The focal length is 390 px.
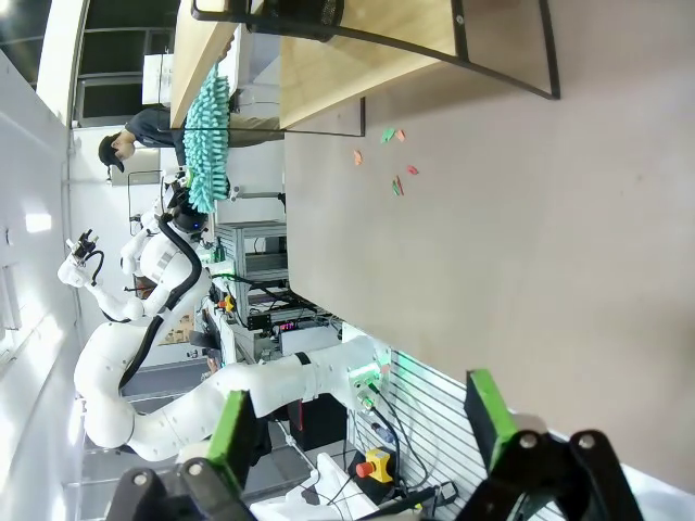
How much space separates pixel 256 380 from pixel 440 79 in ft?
2.210

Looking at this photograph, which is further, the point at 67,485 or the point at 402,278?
the point at 67,485

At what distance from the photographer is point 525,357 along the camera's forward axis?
43.2 cm

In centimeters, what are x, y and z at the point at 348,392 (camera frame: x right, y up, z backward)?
(-0.1, -31.3, -95.1)

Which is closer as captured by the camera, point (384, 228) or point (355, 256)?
point (384, 228)

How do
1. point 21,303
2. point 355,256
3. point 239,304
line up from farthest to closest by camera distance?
point 21,303 → point 239,304 → point 355,256

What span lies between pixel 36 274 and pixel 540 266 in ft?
14.378

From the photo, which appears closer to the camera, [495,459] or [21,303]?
[495,459]

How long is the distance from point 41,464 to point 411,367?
345.9 cm

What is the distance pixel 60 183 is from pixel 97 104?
133.7 cm

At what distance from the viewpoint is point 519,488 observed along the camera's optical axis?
0.078m

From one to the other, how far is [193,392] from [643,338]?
0.865m

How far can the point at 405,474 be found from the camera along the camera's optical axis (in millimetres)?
913

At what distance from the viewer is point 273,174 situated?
353.6 cm

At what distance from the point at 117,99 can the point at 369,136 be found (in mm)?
5792

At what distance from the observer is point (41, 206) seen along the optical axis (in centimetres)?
342.0

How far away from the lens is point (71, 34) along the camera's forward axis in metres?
3.741

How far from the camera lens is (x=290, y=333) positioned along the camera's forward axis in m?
2.535

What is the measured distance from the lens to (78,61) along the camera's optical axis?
412.8 centimetres

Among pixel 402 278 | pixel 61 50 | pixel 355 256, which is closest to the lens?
pixel 402 278

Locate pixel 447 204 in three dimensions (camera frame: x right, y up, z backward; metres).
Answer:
(0.138, 0.088, -0.527)

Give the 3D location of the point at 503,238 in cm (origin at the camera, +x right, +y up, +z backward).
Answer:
(18.8, 3.6, -44.9)

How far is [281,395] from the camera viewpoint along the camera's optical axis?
840 mm
